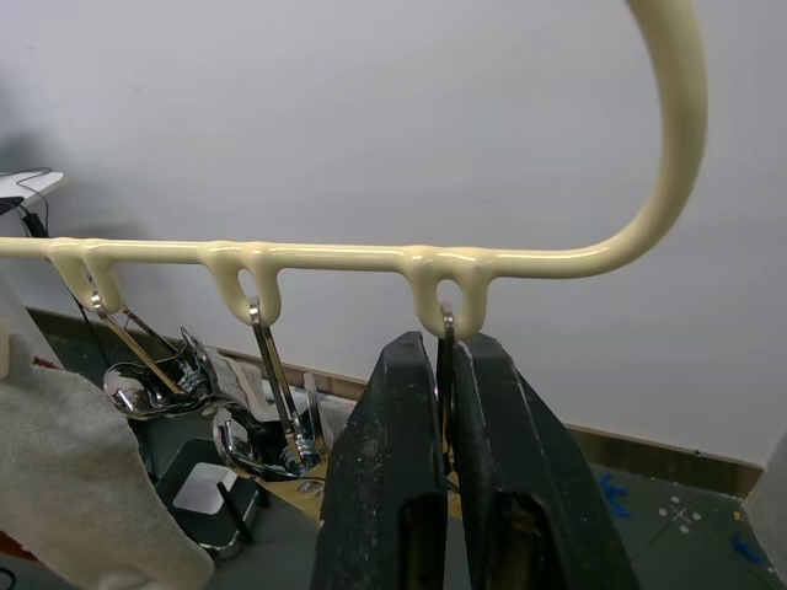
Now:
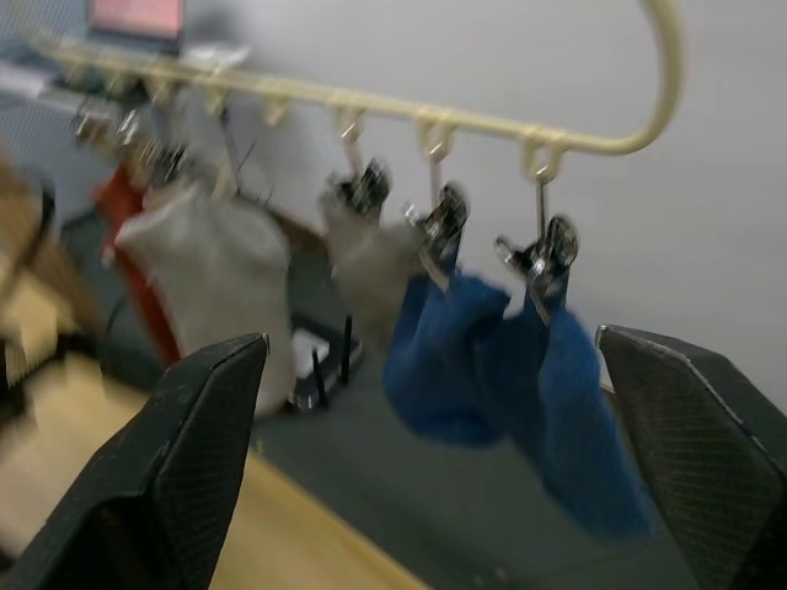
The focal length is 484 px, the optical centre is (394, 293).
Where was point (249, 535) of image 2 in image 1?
out of view
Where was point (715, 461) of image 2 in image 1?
on the gripper
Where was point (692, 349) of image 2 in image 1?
on the gripper
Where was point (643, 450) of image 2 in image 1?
on the gripper
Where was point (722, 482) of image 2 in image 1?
on the gripper
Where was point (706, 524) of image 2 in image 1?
on the gripper
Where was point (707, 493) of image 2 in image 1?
on the gripper
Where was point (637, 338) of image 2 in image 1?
on the gripper
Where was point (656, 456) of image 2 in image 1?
on the gripper
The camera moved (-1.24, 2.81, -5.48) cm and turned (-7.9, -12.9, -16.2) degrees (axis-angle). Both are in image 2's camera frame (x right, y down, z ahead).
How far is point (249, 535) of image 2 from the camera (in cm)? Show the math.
Match in image 1: out of view, so can't triangulate
Estimated depth ≈ 34.8 cm
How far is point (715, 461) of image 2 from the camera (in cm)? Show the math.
Match in image 1: it moves with the camera, so can't triangulate
Estimated depth ≈ 6.8 cm
